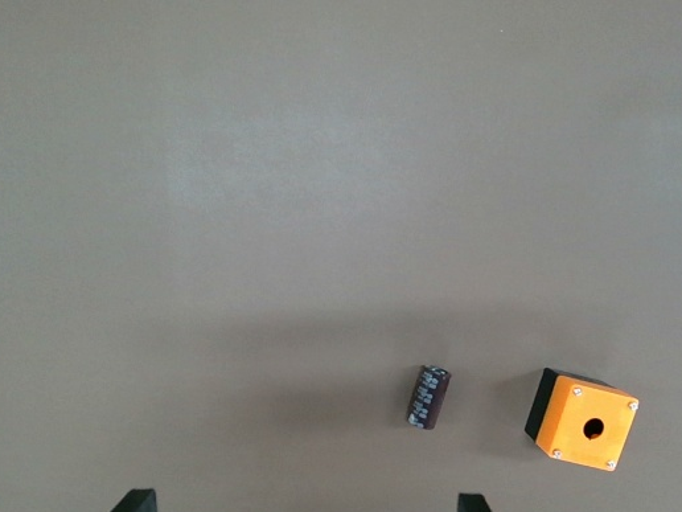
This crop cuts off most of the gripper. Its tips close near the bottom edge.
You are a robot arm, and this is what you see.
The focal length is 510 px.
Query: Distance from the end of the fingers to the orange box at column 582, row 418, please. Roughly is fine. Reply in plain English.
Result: I estimate 42 centimeters.
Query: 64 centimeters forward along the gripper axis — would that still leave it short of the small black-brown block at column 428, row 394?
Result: No
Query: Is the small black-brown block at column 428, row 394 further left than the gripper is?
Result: No
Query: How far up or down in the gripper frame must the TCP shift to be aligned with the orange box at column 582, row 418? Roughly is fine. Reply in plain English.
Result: In the tool frame, the vertical correction needed to align with the orange box at column 582, row 418 is 8 centimeters down.
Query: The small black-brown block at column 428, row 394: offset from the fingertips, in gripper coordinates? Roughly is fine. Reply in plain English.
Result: It's 10 centimeters to the right, 6 centimeters down and 36 centimeters forward in the gripper's frame.
